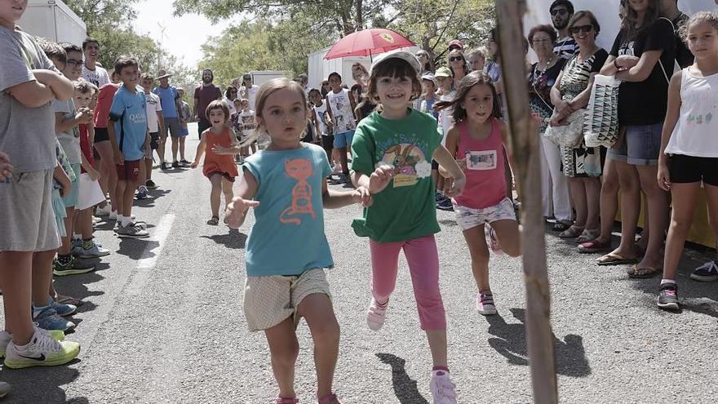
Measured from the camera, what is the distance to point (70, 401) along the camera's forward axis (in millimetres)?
3600

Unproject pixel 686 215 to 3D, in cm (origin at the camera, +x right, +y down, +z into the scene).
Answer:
(222, 9, 475)

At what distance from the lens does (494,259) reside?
641 centimetres

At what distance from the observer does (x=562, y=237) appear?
7.07 m

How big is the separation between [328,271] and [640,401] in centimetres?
321

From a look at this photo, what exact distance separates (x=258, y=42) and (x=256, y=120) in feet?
244

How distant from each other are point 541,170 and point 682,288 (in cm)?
481

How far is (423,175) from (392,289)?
0.70 m

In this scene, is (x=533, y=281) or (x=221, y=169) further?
(x=221, y=169)

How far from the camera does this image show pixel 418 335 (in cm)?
443

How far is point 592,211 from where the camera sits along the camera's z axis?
22.2 ft

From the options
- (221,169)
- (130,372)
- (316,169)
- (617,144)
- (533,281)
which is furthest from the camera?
(221,169)

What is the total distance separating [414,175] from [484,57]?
228 inches

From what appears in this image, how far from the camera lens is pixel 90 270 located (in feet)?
20.9

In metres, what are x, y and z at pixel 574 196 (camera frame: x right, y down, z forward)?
(2.16, -0.06, 7.00)

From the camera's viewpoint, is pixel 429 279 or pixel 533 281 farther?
pixel 429 279

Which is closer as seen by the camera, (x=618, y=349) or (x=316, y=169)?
(x=316, y=169)

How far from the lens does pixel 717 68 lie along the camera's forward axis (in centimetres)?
458

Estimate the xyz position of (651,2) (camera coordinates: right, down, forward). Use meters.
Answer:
(2.24, -1.53, 5.36)

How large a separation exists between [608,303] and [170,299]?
3265 mm

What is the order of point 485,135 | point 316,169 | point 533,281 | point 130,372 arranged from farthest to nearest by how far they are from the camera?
point 485,135, point 130,372, point 316,169, point 533,281

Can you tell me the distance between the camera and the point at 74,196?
5.98 metres

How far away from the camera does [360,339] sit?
4379mm
